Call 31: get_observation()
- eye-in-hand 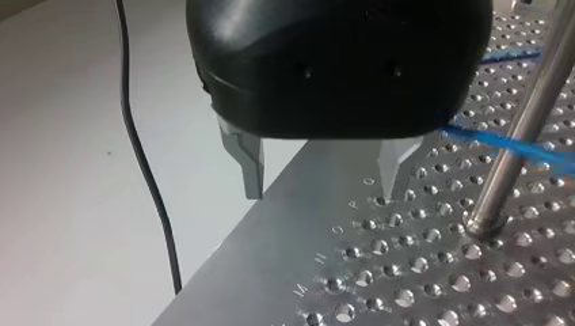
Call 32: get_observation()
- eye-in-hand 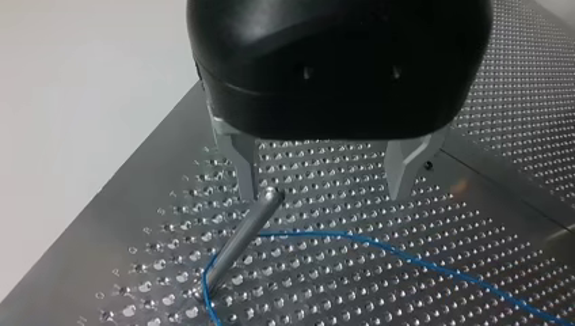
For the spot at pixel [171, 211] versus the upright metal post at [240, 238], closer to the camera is the upright metal post at [240, 238].
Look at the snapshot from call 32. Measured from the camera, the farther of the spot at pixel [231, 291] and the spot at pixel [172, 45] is the spot at pixel [172, 45].
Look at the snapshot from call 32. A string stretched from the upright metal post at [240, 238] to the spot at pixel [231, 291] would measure one hundred ten millimetres.
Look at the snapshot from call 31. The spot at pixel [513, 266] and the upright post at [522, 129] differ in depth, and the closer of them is the upright post at [522, 129].
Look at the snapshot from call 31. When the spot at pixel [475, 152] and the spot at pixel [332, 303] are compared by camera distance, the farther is the spot at pixel [475, 152].
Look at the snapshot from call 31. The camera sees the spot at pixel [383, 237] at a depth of two hundred sixteen millimetres.
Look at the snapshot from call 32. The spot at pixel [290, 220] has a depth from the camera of three hundred ninety-nine millimetres.
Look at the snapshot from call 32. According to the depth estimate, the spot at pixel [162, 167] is three hundred seventy millimetres from the camera.
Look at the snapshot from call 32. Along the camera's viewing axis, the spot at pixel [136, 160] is three hundred sixty-three millimetres out.
